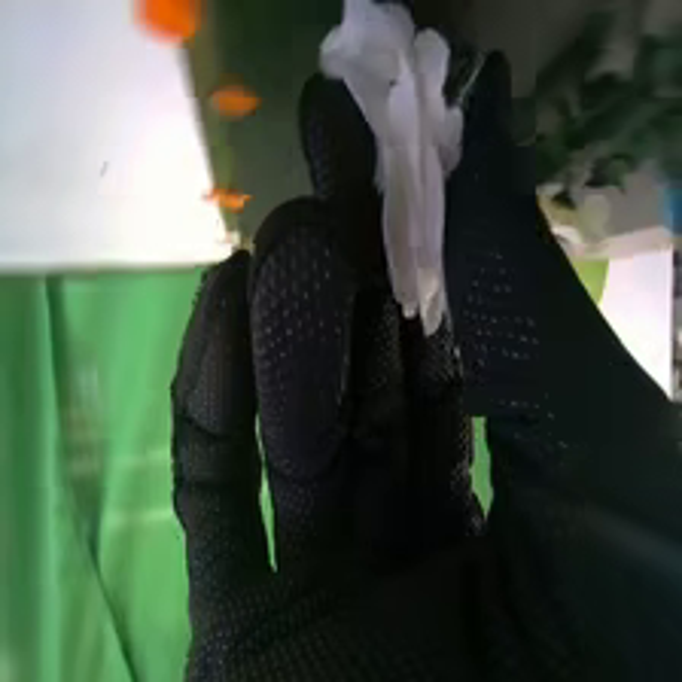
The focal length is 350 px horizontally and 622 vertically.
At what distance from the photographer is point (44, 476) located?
41.63 inches

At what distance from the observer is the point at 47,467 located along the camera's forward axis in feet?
3.476

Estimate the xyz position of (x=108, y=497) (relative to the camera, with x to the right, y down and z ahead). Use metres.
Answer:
(-0.779, 0.295, 1.123)

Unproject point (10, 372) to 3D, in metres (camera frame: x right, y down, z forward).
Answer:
(-0.996, 0.058, 1.019)

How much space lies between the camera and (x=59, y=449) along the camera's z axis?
1071 mm

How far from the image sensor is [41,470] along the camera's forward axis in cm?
105.3

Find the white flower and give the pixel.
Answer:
[400,129]

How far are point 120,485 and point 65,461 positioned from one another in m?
0.159

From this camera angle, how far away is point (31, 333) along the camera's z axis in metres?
1.038

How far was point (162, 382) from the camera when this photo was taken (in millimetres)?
1157

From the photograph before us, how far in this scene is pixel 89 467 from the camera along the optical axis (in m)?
1.103

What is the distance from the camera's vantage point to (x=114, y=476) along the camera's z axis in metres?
1.127
